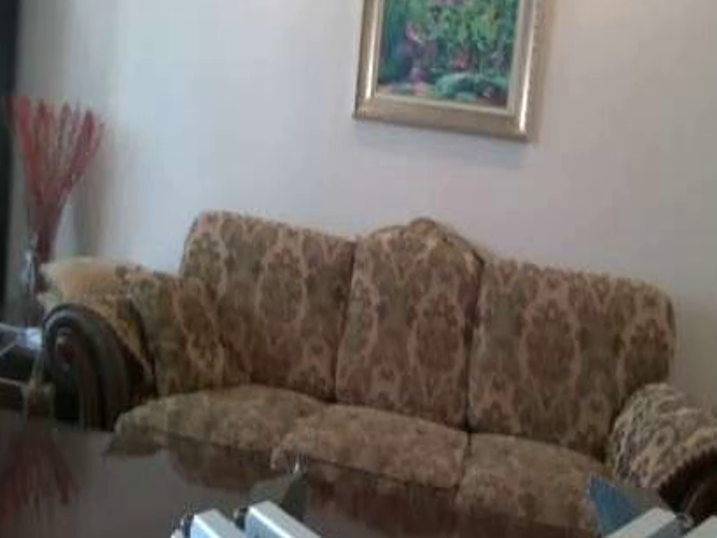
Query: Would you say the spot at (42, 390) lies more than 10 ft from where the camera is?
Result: No
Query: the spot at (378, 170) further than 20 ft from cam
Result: No
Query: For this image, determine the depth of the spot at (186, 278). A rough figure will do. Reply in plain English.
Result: Looks like 8 ft.
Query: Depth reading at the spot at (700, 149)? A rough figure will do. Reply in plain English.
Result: Maybe 8 ft.
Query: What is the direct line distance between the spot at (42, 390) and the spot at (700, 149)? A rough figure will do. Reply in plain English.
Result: Straight line: 9 ft.
